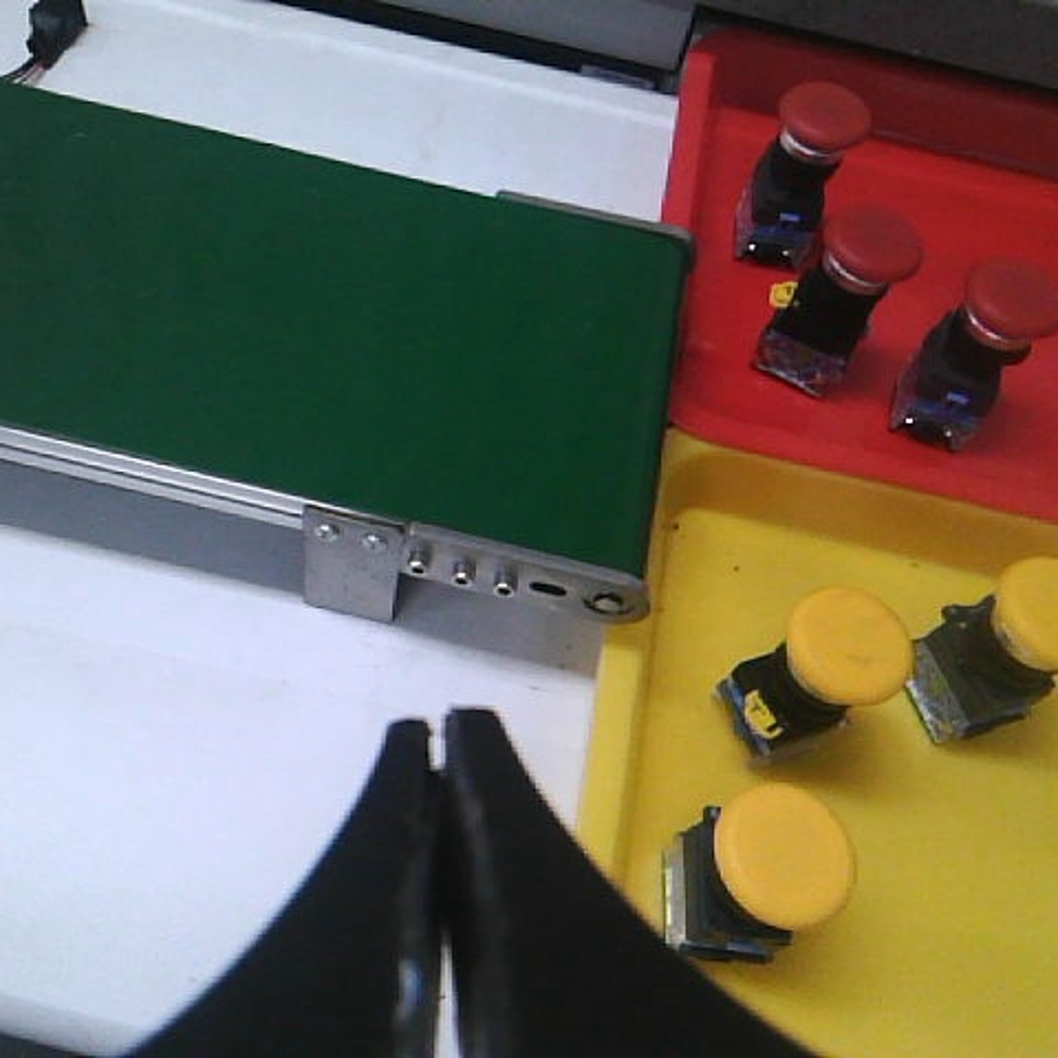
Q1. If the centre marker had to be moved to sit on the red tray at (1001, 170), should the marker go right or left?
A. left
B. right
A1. B

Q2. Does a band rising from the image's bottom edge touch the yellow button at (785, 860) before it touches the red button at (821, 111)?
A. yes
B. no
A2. A

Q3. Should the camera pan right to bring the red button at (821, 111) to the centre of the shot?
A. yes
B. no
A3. A

